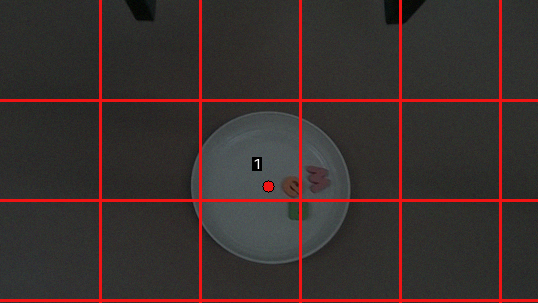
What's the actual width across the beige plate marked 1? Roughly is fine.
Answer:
20 centimetres
